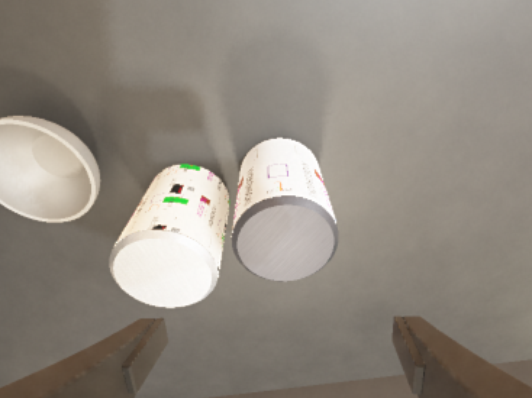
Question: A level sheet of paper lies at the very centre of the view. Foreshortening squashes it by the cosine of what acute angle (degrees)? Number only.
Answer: 30

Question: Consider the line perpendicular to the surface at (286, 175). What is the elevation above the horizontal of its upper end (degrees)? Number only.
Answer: 0

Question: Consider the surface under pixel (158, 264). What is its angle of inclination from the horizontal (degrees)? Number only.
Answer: 0

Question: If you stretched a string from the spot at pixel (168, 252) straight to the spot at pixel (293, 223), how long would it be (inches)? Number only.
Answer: 3

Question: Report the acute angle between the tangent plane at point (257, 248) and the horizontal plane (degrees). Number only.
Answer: 0

